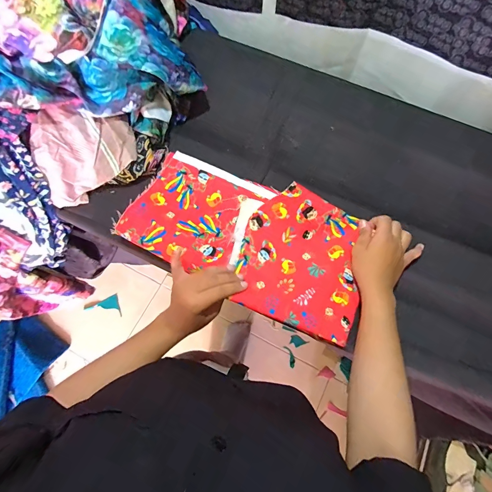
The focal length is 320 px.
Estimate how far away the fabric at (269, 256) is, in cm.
47.6
